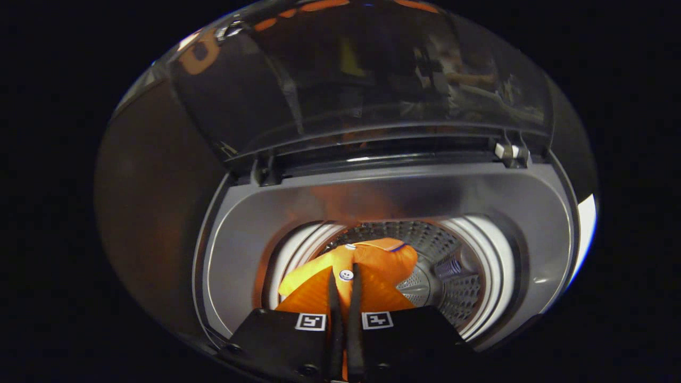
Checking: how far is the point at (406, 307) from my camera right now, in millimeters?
71mm.
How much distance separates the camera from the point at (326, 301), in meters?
Around 0.081m.
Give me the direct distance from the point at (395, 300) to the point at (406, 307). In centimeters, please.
Close to 1.0cm.
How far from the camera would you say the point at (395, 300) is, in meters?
That's 0.079m.
